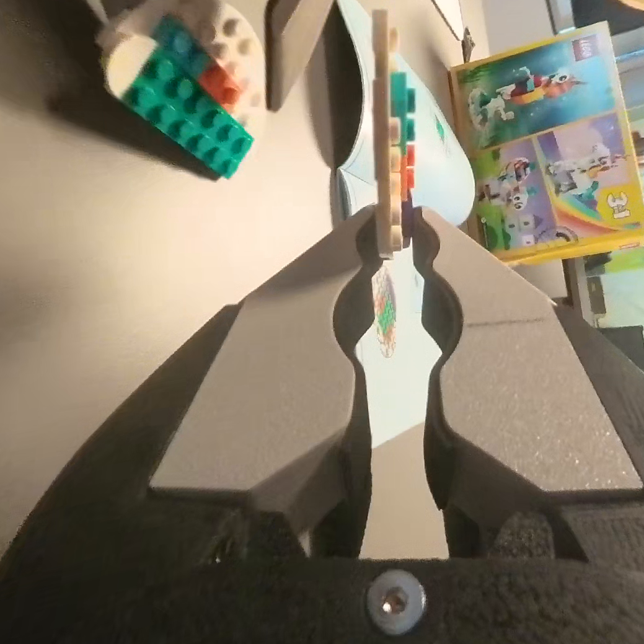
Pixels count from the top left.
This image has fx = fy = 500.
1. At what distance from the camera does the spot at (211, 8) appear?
Around 126 mm.
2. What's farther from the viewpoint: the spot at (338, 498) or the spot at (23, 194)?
The spot at (23, 194).
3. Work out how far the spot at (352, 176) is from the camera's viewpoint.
Around 234 mm.
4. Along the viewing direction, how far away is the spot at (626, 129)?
Around 351 mm.
